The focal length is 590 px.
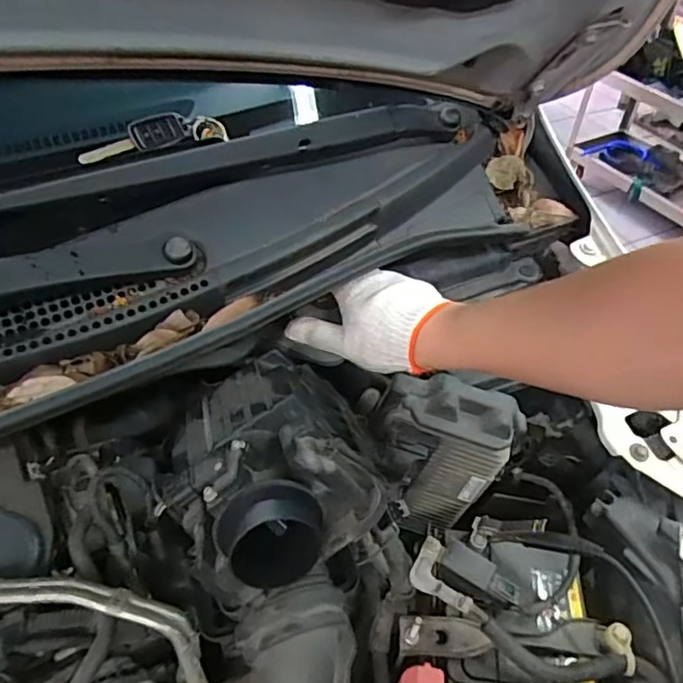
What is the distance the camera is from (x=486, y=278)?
64.8 cm

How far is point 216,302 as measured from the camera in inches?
18.48

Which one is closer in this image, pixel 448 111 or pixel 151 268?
pixel 151 268

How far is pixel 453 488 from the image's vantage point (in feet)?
2.036

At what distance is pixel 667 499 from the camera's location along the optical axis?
52.3 cm

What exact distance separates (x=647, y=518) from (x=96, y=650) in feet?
1.482

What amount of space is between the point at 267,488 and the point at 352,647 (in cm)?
20.5

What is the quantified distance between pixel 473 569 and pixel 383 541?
3.49 inches

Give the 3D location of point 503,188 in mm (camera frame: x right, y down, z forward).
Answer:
(182, -172, 665)

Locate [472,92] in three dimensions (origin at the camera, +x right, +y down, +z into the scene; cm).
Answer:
(13.1, -24.7, 58.8)

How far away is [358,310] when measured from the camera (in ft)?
1.663

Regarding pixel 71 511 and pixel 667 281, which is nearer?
pixel 667 281

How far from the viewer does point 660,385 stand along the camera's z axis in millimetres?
329

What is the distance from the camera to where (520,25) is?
48.7 centimetres

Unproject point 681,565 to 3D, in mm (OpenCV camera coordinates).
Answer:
(275, 181, 478)

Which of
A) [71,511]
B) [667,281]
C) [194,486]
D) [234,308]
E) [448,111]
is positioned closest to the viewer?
[667,281]

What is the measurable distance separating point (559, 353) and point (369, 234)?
0.246 meters

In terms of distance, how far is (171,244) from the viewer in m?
0.483

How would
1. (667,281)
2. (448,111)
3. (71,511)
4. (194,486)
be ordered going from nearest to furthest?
(667,281) → (194,486) → (71,511) → (448,111)

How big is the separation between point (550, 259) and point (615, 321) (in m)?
0.397

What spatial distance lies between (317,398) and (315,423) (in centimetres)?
5.8

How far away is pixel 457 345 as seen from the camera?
1.430 ft

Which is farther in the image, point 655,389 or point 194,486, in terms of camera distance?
point 194,486
